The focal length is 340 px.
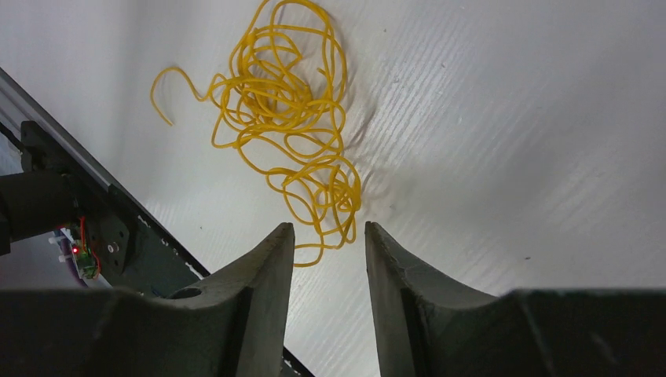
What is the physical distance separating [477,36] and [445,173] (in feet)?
0.208

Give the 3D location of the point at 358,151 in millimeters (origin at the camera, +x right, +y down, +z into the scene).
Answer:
(15, -21, 191)

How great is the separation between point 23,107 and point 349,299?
423 mm

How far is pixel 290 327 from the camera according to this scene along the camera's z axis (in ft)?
0.832

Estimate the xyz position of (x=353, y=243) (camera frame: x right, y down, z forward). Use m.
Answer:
(0.014, 0.033, 0.208)

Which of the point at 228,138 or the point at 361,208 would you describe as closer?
the point at 361,208

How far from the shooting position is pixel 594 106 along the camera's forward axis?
135 mm

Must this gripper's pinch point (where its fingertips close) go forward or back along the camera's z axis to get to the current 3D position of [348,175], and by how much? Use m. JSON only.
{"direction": "forward", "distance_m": 0.047}

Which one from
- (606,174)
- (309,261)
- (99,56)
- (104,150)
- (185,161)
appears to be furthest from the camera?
(104,150)

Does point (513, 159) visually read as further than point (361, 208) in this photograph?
No

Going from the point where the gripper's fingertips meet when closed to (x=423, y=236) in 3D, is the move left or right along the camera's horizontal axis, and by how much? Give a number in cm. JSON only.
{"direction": "right", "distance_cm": 5.2}

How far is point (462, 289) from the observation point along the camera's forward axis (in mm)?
76

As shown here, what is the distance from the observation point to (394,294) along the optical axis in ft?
0.262

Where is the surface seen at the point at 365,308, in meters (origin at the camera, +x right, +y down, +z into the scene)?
(0.022, 0.075, 0.215)

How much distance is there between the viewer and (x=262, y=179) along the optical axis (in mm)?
231

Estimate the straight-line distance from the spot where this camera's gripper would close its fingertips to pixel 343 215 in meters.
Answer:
0.057

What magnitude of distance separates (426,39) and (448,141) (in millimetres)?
49

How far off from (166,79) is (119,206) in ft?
0.482

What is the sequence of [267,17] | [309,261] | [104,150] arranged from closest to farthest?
[267,17]
[309,261]
[104,150]

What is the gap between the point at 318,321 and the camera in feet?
0.782

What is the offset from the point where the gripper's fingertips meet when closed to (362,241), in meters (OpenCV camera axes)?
(0.020, 0.014, 0.055)

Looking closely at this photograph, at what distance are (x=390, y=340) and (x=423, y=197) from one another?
105 millimetres

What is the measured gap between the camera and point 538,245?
15.8 cm

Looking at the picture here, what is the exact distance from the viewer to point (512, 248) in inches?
6.44

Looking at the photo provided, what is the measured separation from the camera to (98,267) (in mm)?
356

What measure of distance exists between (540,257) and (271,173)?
158 mm

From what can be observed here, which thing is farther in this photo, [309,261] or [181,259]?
[181,259]
